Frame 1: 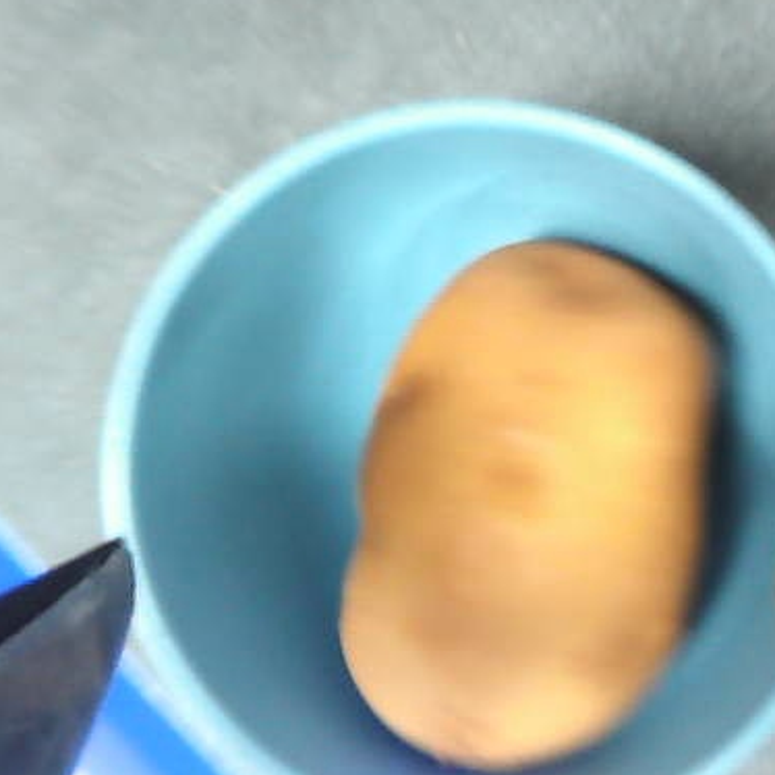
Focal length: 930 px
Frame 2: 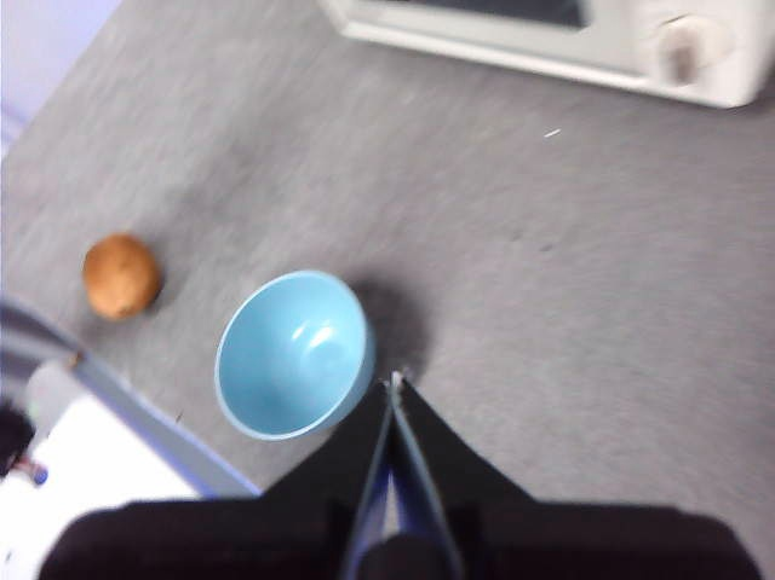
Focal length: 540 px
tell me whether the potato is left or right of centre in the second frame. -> Left
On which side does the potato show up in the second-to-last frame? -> Right
